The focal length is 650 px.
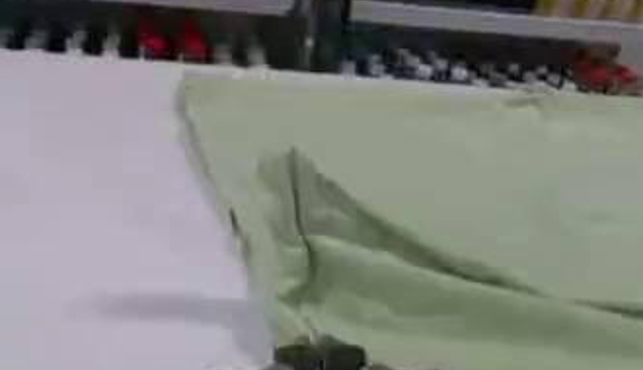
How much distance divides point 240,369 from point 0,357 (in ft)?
0.27

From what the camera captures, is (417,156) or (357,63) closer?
(417,156)

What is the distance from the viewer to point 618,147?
0.52 meters

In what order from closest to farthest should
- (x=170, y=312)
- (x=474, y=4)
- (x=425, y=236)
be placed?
1. (x=170, y=312)
2. (x=425, y=236)
3. (x=474, y=4)

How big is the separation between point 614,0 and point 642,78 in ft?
0.91

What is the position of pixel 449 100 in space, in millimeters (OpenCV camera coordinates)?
(107, -71, 553)

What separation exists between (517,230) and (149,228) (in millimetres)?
200

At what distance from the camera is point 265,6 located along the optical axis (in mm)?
1210

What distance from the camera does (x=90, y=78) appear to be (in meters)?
0.47

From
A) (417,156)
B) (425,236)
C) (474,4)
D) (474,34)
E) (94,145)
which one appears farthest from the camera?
(474,34)

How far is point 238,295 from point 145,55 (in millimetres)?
1048

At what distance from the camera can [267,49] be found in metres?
1.40

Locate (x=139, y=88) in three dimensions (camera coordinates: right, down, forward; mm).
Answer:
(-135, -71, 467)

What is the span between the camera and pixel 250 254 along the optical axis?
291 millimetres

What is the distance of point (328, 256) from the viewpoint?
0.27 m

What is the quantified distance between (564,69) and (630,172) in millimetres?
1180

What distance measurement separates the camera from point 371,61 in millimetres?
1451

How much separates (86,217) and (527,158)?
30.6 centimetres

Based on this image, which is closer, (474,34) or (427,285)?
(427,285)

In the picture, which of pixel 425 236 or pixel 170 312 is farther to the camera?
pixel 425 236

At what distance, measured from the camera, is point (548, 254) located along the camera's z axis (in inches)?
13.57

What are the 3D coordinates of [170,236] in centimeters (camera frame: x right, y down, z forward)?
(-7.1, 2.4, 29.9)

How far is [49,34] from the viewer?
1.28 meters
